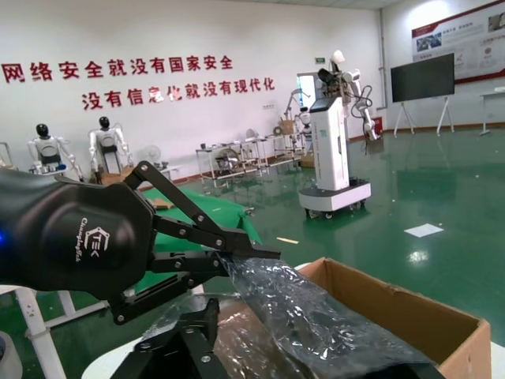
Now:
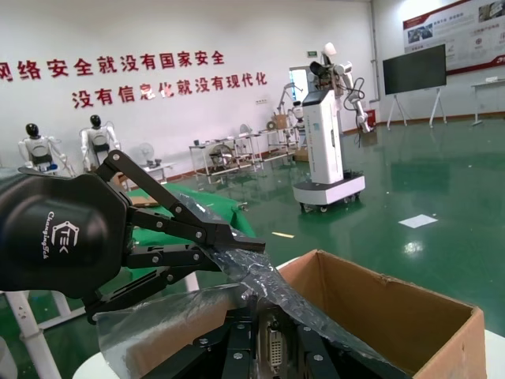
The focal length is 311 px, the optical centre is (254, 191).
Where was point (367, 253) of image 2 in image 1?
[371, 261]
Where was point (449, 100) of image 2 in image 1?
[457, 109]
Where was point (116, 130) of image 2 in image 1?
[124, 132]
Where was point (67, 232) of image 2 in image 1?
[98, 237]
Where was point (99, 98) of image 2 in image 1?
[109, 100]
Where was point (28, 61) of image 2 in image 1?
[41, 63]
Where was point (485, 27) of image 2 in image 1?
[495, 37]
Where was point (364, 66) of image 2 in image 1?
[371, 74]
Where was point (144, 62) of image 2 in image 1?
[153, 66]
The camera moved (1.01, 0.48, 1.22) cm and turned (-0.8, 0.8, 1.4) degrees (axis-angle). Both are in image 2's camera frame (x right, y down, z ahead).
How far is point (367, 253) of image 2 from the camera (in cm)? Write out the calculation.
Same point in image 1: (371, 261)
Lens distortion: small
Corrected for the turn = (371, 261) rotated by (0.8, -0.8, -1.4) degrees = (367, 253)
Disparity in x = 367 - 367 = 0 px, too small to triangulate
Depth ~ 225.0 cm
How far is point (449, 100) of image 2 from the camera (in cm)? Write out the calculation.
Same point in image 1: (457, 109)
Lens distortion: small
Corrected for the turn = (457, 109) rotated by (0.8, -0.8, -1.4) degrees = (450, 100)
Disparity in x = 450 - 449 = 1 px, too small to triangulate
Depth ~ 675.3 cm
